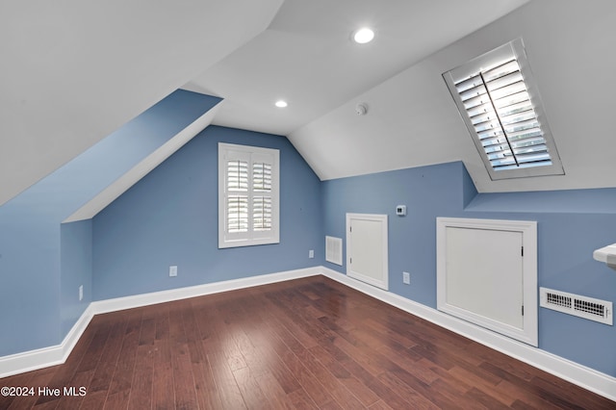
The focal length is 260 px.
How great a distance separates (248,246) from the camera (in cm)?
404

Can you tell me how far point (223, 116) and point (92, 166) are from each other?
163 centimetres

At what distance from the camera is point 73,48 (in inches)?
31.0

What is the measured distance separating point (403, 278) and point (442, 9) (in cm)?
266

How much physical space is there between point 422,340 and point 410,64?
245cm

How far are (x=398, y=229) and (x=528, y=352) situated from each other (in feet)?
5.27

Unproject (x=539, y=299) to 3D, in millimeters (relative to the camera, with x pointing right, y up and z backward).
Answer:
(1831, -750, -2092)

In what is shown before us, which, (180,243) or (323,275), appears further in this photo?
(323,275)

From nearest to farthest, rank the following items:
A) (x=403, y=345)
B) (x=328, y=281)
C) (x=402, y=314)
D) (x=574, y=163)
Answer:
(x=574, y=163) < (x=403, y=345) < (x=402, y=314) < (x=328, y=281)

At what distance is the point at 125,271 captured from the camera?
3225mm

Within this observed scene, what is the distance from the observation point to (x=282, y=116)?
136 inches

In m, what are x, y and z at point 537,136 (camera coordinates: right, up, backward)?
(1.74, 0.52, -2.01)

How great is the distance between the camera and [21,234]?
1.99 m

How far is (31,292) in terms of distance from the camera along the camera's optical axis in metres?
2.03

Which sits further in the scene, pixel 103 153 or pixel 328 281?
pixel 328 281

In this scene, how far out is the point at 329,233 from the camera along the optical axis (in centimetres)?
459

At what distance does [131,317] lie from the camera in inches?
118

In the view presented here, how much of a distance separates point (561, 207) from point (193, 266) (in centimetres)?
394

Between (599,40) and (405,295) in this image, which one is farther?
(405,295)

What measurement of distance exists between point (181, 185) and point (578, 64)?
154 inches

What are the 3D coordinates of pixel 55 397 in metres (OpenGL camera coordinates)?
(-1.68, -1.28, -1.76)

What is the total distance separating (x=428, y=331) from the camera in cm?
264

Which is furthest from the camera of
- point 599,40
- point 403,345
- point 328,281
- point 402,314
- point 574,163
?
point 328,281
